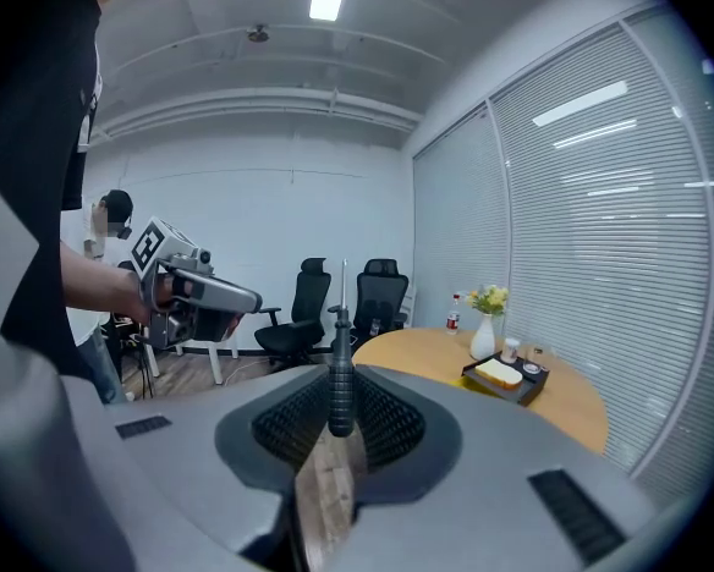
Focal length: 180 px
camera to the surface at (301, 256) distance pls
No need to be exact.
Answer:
1.92 metres
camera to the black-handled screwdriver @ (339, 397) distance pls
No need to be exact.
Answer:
0.10 metres
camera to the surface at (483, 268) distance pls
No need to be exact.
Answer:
1.20 metres
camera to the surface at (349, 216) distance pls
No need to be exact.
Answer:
2.01 metres
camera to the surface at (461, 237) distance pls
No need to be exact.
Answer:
1.39 metres
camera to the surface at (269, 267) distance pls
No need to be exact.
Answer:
1.85 metres
